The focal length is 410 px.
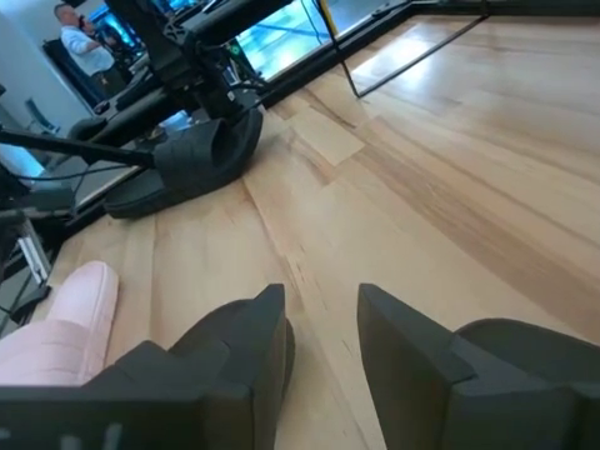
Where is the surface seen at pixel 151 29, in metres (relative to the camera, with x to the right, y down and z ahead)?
(-0.190, -0.251, 0.511)

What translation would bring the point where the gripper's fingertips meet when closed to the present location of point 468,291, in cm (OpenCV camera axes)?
(9.2, 2.1, 13.2)

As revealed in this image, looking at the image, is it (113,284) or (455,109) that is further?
(113,284)

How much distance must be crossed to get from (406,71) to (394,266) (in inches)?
13.65

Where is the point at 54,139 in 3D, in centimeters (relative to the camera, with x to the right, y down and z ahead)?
(-38.8, -13.5, 62.4)

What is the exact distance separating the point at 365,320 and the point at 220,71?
57.7 centimetres

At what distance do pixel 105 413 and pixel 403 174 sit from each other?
0.35 m

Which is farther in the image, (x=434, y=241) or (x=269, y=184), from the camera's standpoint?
(x=269, y=184)

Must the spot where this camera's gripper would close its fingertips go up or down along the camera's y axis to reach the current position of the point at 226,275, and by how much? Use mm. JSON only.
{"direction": "down", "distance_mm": 28}

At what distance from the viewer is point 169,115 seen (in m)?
1.00

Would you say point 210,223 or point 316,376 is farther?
point 210,223

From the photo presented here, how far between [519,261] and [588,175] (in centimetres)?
8.2

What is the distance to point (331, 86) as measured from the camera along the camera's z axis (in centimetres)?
62.6

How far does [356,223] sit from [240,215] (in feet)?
0.52

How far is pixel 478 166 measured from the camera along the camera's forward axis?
1.059 ft

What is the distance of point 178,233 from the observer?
0.49m

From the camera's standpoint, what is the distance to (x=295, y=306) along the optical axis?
30.1 centimetres

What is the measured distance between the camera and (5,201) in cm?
32.5

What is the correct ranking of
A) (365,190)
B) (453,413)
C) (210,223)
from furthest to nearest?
(210,223) → (365,190) → (453,413)

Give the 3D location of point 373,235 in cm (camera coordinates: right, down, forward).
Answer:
(5.7, 0.8, 32.0)

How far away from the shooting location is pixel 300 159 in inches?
19.21

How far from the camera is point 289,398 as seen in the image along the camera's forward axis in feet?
0.80

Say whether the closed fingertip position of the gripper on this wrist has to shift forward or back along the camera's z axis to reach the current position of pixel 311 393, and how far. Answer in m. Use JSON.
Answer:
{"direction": "forward", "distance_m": 0.130}

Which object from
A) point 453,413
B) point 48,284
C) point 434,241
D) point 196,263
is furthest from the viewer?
point 48,284

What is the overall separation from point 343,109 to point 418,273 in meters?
0.33

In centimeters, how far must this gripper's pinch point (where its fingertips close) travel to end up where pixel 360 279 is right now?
18.6

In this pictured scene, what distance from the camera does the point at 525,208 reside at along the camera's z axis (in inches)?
10.56
